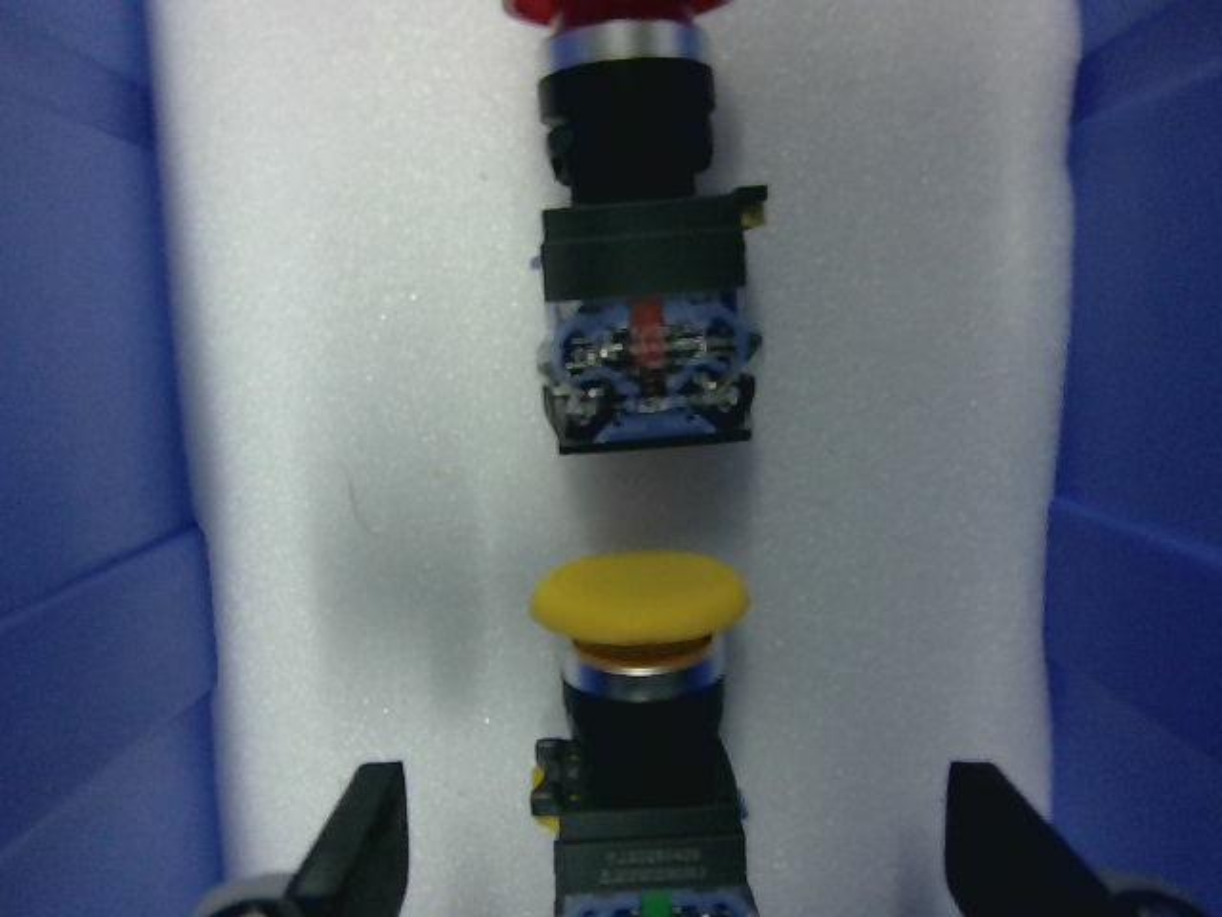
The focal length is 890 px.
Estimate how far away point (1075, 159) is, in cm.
16.4
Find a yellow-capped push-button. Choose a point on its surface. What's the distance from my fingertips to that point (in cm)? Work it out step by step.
Where the fingertips would meet: at (684, 779), depth ≈ 16.0 cm
Yellow-capped push-button: at (634, 597), depth ≈ 15.4 cm
Forward = object depth - fingertip depth = 15.4 - 16.0 = -0.6 cm
Right of the fingertips ≈ -0.9 cm
Down from the fingertips ≈ -3.4 cm
Distance = √(forward² + right² + down²) = √((-0.6)² + (-0.9)² + (-3.4)²) = 3.6 cm
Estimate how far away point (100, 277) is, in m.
0.147
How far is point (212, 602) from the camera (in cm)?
17.7
